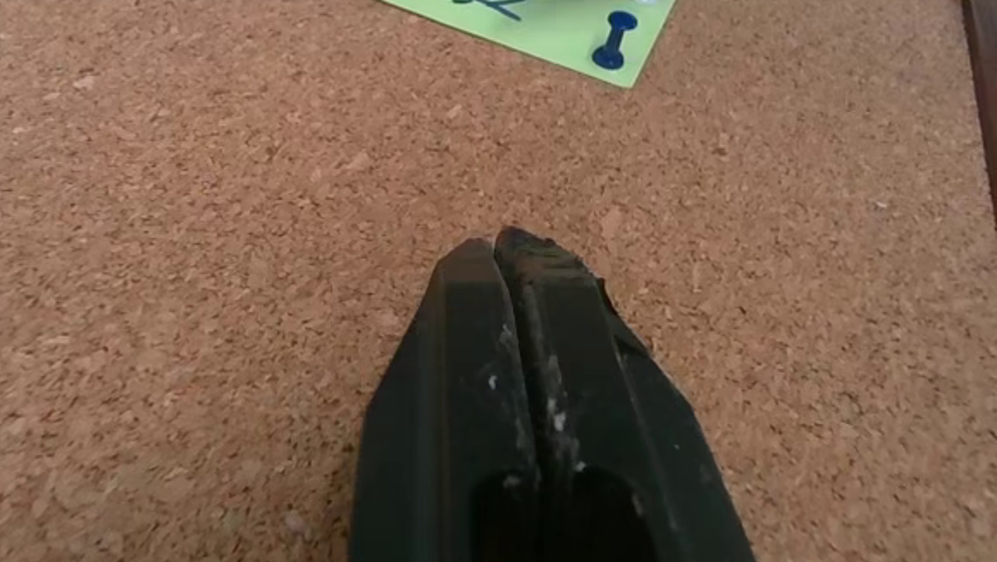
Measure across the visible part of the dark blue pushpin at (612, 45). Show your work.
Physical size ~ 1.4 cm
Edges: (603, 68), (627, 13)
Size in the image = sqrt((627 - 603)**2 + (68 - 13)**2) = 60 px
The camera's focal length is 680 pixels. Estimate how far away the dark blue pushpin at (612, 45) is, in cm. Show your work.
Depth = focal length * physical size / size in the image = 680 * 1.4 / 60 = 15.9 cm
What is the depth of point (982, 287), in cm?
12.2
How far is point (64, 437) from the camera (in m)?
0.090
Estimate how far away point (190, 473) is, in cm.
8.8
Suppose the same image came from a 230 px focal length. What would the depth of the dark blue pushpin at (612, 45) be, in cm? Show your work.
Depth = focal length * physical size / size in the image = 230 * 1.4 / 60 = 5.4 cm
